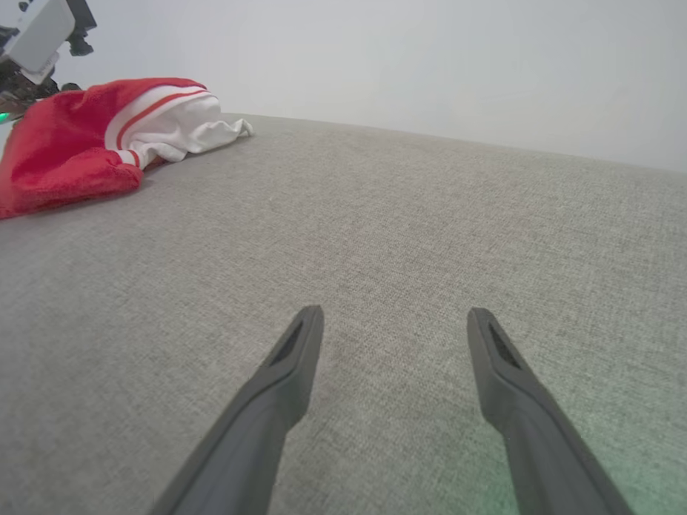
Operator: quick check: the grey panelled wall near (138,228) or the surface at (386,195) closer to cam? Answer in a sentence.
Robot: I'd need a view that shows the grey panelled wall, and this one doesn't.
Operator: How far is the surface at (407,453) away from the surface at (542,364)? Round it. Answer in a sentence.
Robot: The surface at (407,453) and the surface at (542,364) are 5 cm apart.
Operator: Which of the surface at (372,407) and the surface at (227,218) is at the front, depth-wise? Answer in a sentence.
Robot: Looking at the surface at (372,407) and the surface at (227,218), what sits nearer the lens is the surface at (372,407).
